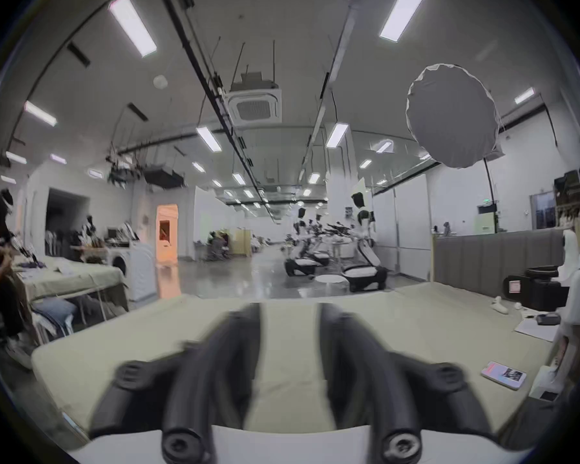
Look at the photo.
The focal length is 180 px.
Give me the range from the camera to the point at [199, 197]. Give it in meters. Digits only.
7.23

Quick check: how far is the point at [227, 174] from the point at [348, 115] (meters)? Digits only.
6.45

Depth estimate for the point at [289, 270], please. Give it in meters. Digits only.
4.09

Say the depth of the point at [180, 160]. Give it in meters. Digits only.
8.00

